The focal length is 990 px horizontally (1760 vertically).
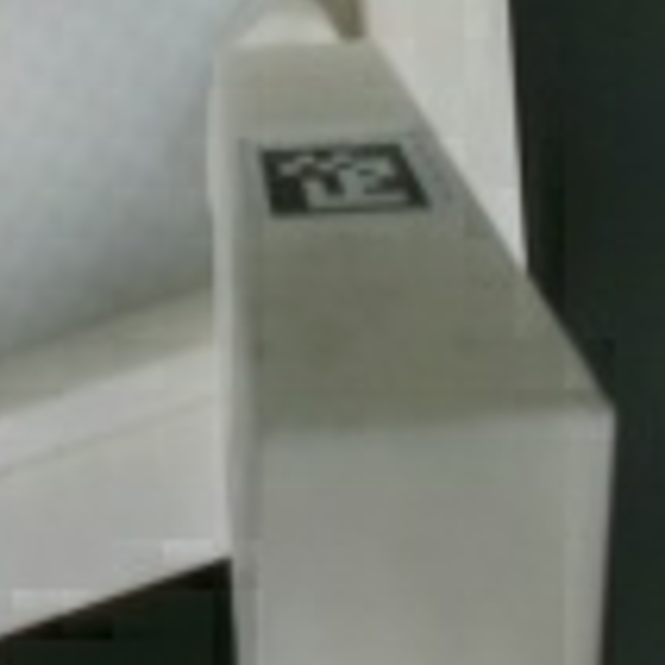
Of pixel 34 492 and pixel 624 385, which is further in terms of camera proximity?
pixel 624 385

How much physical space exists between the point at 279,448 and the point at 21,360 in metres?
0.155

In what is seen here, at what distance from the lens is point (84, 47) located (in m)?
0.220

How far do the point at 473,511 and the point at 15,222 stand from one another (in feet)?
0.534

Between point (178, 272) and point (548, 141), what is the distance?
8.8 cm

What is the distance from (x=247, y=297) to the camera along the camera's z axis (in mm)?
108

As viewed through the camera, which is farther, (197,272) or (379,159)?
(197,272)

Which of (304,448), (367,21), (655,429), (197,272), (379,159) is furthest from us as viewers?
(655,429)

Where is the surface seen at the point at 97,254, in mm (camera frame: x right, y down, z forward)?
(-55, -10, 228)

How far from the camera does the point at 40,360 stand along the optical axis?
0.223 m

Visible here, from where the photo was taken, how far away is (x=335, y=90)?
0.541 feet

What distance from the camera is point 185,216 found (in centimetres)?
22.9

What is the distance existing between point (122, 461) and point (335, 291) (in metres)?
0.114

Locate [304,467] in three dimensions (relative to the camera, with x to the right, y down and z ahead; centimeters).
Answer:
(-0.2, 0.7, 8.6)

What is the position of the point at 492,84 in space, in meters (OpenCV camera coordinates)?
(0.033, -0.029, 0.207)

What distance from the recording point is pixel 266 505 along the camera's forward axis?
0.086 metres

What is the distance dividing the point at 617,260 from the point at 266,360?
16.8 centimetres

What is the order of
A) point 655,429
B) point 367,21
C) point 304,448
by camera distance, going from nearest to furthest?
point 304,448, point 367,21, point 655,429

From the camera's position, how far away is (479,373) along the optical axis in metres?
0.093

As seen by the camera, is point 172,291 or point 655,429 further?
point 655,429

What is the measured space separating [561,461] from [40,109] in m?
0.162

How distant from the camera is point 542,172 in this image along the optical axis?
0.785ft

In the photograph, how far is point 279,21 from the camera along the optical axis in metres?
0.206
